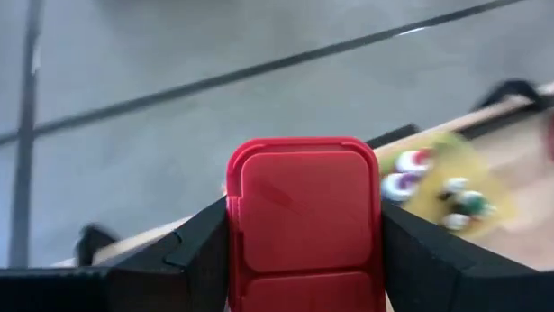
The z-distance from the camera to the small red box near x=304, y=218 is 85 millimeters.
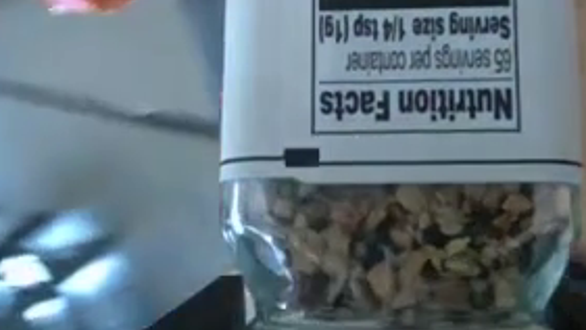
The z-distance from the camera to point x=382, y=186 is 72 millimeters.
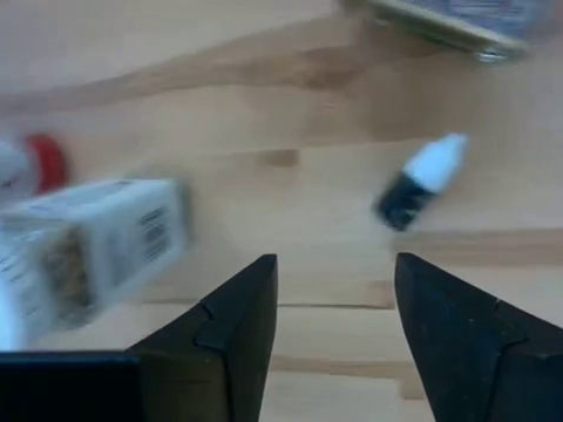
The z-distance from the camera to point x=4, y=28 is 216 millimeters.
